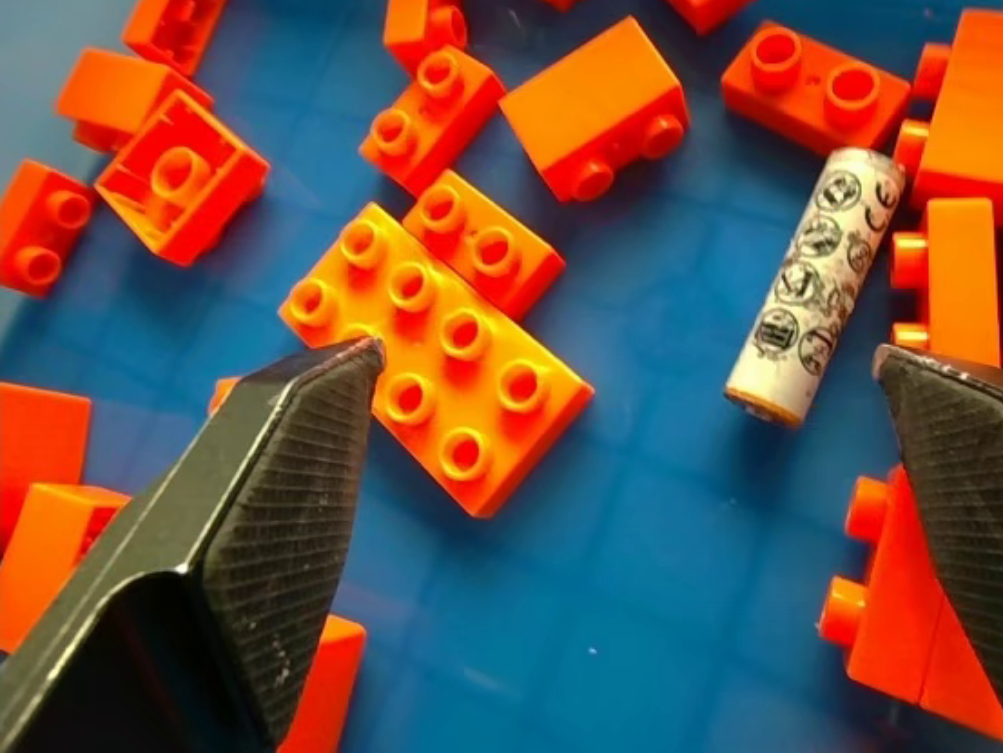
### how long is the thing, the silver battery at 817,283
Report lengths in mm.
50 mm

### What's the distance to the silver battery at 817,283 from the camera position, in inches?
4.7 in

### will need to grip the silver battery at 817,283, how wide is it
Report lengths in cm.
1.3 cm

